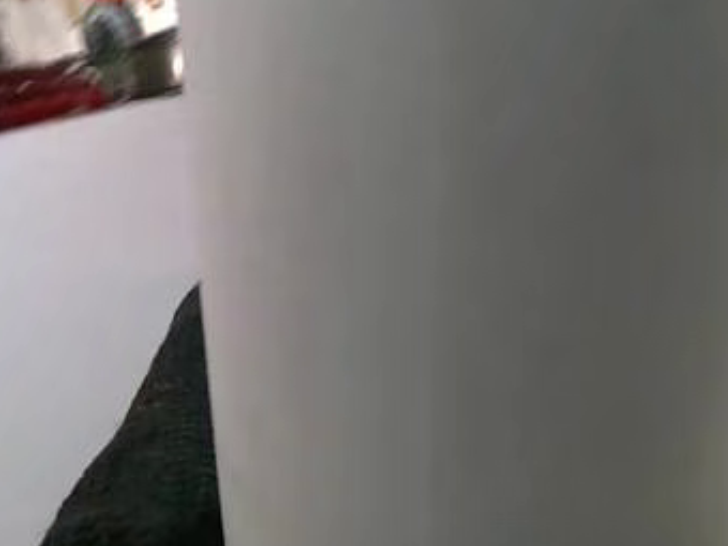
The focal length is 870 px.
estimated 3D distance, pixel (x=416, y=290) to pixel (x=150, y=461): 1 inch
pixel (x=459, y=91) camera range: 2 inches
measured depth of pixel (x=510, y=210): 2 inches
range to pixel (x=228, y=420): 2 inches
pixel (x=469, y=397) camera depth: 2 inches
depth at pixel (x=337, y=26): 2 inches
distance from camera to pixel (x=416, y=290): 2 inches
